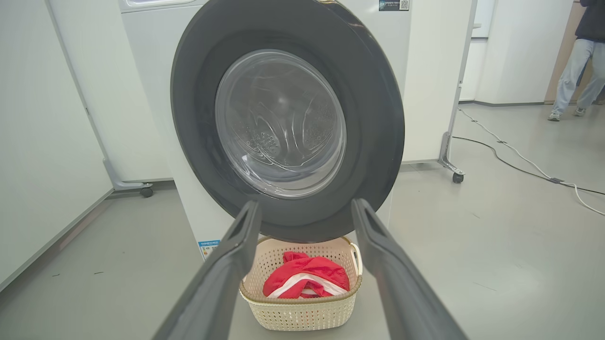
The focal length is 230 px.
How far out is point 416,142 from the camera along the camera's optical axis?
117.7cm

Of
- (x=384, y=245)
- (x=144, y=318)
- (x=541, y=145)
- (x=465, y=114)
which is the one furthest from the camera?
(x=465, y=114)

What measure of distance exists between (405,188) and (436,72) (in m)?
0.537

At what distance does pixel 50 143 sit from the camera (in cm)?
80.5

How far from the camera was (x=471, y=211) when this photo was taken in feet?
2.948

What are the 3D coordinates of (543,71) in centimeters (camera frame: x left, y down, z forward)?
(-273.2, -107.0, 250.2)

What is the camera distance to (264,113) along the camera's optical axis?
21.33 inches

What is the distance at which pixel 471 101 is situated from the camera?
2999 mm

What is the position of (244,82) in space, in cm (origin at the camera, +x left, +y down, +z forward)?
(12.5, -17.8, 50.2)

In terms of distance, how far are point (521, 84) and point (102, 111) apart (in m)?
3.850

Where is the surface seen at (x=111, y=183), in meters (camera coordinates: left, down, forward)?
(0.948, 0.091, 1.134)

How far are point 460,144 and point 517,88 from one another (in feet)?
6.261

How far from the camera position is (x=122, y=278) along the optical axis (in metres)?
0.699

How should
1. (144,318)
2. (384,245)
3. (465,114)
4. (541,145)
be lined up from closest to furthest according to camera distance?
(384,245), (144,318), (541,145), (465,114)

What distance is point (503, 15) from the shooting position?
7.890 feet

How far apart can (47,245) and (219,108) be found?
85.4cm

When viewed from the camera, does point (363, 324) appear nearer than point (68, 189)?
Yes

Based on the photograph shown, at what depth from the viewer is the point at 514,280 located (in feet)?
1.978

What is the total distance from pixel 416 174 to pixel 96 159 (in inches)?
61.08

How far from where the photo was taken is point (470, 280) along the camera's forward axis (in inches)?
24.26

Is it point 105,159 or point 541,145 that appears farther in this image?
point 541,145

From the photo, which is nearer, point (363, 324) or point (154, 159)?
point (363, 324)

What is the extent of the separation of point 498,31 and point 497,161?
2.181 m
